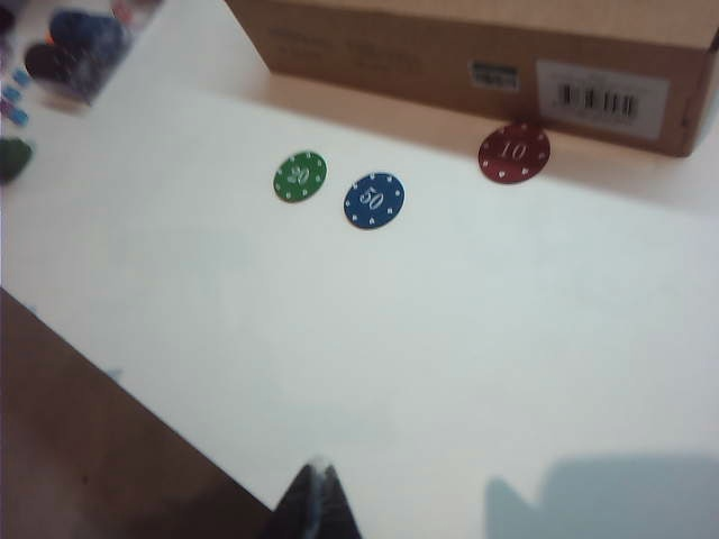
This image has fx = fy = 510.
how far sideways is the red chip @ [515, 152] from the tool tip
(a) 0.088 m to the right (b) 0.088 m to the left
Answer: a
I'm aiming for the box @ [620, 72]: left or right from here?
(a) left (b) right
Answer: b
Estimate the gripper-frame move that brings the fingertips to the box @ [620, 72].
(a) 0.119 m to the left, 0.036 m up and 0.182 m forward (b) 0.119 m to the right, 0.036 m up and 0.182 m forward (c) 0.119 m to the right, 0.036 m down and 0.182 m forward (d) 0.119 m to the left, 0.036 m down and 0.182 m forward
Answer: b
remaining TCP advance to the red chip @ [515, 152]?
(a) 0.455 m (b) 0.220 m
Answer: b
